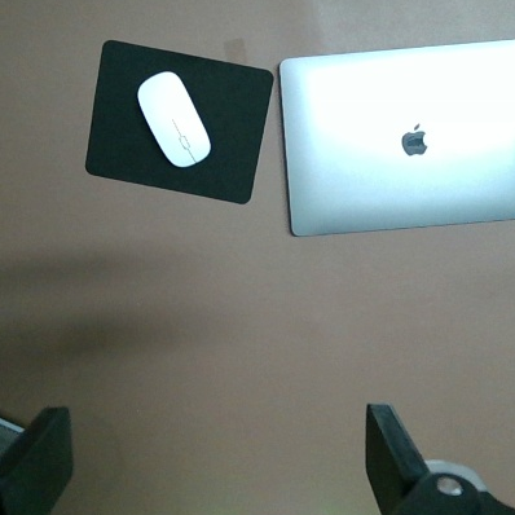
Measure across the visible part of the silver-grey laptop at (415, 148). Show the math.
True size ≈ 20.8 cm
Endpoints: (408, 49), (422, 225)
Size in the image = √((422 - 408)² + (225 - 49)²) = 177 px
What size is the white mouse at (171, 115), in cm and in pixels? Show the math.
True size ≈ 11.0 cm
Endpoints: (152, 76), (194, 161)
Size in the image = √((194 - 152)² + (161 - 76)²) = 95 px
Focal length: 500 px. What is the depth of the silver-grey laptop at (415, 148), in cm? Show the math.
Distance from the camera = focal length × true size / size in the image = 500 × 20.8 / 177 = 58.8 cm
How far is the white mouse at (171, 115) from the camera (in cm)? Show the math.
Distance from the camera = focal length × true size / size in the image = 500 × 11.0 / 95 = 57.9 cm
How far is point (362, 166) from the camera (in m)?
0.601
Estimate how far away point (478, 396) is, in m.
0.649
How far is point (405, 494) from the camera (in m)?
0.111
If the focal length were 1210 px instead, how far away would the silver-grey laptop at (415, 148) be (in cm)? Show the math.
Distance from the camera = focal length × true size / size in the image = 1210 × 20.8 / 177 = 142.2 cm
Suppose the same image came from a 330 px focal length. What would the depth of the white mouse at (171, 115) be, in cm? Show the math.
Distance from the camera = focal length × true size / size in the image = 330 × 11.0 / 95 = 38.2 cm
